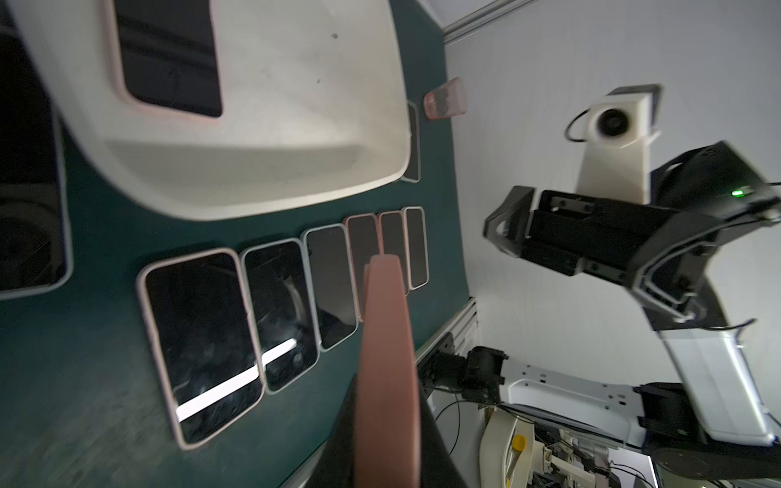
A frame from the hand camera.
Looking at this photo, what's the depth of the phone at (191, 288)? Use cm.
23.7 centimeters.
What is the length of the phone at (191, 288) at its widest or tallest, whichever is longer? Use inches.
My estimate is 6.2 inches.
